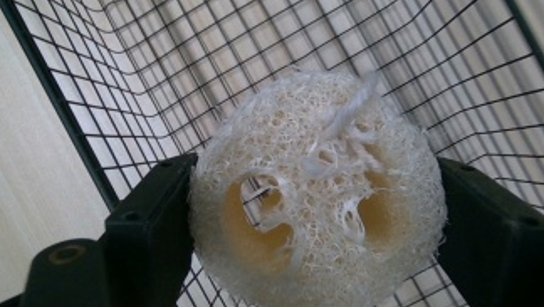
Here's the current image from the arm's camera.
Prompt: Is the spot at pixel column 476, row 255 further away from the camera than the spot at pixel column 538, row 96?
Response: nope

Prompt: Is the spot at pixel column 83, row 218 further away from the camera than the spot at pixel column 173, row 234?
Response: yep

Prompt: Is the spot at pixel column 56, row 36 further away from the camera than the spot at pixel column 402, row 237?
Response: yep

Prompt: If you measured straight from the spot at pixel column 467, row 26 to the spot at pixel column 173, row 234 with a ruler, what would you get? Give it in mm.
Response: 186 millimeters

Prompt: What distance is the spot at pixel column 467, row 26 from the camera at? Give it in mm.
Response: 188 millimeters

